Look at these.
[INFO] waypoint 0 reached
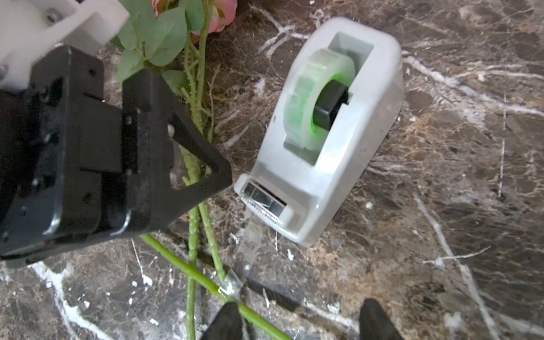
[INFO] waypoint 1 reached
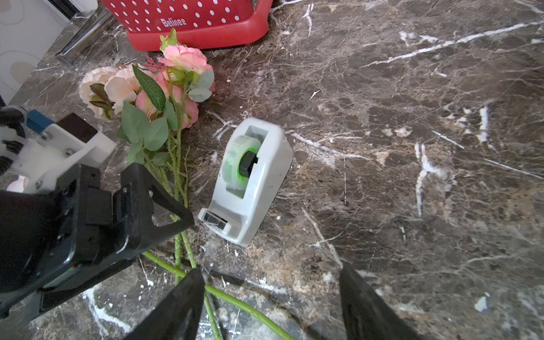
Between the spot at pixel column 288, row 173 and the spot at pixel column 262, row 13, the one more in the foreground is the spot at pixel column 288, row 173.
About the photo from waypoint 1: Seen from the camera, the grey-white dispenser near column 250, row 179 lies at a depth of 18.2 cm.
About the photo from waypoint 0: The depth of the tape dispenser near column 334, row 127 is 14.7 cm.
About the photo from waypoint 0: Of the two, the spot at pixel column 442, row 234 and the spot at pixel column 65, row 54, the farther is the spot at pixel column 442, row 234.
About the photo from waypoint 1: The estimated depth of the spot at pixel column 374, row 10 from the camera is 27.6 cm.
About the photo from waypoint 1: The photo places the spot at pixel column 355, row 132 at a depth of 21.8 cm.
